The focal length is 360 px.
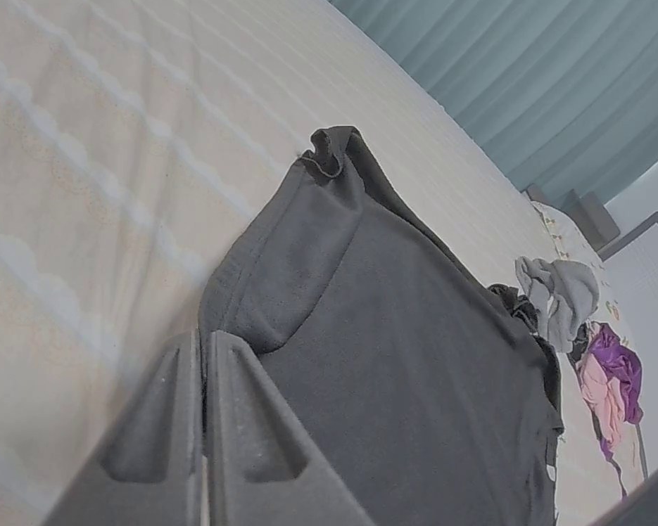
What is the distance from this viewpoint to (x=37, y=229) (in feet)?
0.484

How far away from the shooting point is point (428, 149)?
760 millimetres

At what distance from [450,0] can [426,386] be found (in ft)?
5.158

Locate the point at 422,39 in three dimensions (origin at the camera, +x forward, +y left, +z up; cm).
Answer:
(142.8, -46.4, 92.4)

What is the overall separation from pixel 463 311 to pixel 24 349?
1.465ft

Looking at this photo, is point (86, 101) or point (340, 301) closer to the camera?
point (86, 101)

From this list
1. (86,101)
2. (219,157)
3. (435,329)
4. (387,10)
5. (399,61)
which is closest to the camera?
(86,101)

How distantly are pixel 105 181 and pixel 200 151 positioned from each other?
0.304 ft

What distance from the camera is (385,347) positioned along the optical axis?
0.324 m

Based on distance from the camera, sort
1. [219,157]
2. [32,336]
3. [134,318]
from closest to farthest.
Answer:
[32,336], [134,318], [219,157]

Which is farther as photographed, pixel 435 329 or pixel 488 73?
pixel 488 73

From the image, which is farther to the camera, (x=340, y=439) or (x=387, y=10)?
(x=387, y=10)

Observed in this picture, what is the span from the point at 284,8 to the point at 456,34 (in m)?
1.061

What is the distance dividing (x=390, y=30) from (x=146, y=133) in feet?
5.091

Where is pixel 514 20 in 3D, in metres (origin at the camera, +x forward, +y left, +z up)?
(1.319, -0.862, 0.928)

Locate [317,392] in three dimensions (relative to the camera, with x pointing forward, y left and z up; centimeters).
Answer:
(24.4, 0.5, -8.4)

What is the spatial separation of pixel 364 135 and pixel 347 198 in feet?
0.725

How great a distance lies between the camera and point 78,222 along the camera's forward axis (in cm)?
16.7

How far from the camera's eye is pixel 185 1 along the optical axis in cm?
37.1

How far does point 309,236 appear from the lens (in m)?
0.294

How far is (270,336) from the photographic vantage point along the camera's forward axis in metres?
0.224

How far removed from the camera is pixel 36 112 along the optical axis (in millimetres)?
164

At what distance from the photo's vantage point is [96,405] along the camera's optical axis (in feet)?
0.477
